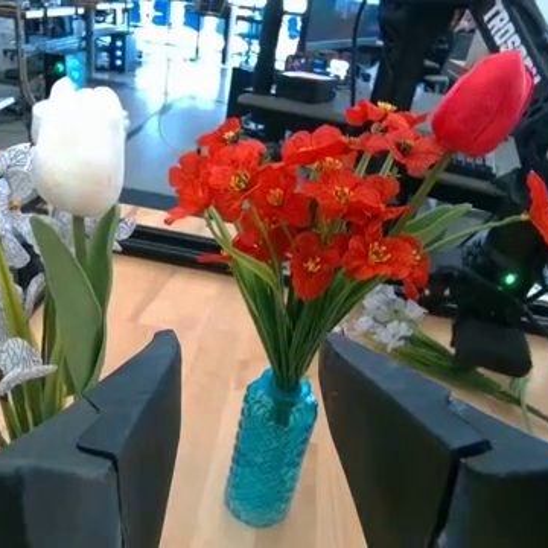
Locate the white tulip bud with one point.
(79, 145)
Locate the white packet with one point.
I'd need a view that shows the white packet, and this one doesn't.
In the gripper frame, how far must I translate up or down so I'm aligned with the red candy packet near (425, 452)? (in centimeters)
I can't find the red candy packet in this picture.
